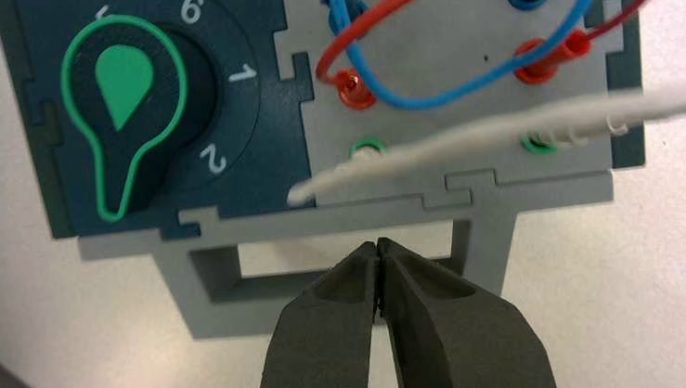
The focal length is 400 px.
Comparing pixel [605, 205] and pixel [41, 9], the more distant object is pixel [605, 205].
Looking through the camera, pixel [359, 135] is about 0.13 m away.
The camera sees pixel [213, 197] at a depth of 0.15 m.
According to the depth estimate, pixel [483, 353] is 0.07 m from the camera.
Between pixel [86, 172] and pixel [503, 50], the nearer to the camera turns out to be pixel [503, 50].
